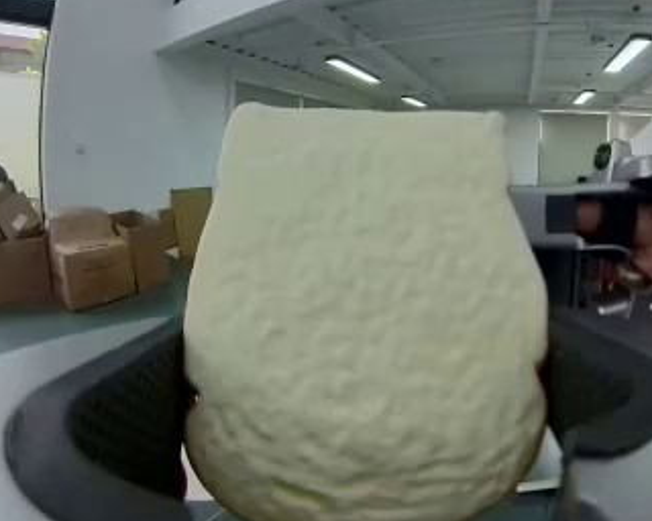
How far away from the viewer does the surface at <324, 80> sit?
Approx. 5.24m.
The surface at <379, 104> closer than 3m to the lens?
No.
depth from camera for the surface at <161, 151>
Approx. 3.39m.
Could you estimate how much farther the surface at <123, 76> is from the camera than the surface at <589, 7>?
Approx. 1.22m.
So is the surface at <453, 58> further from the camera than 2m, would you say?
Yes.
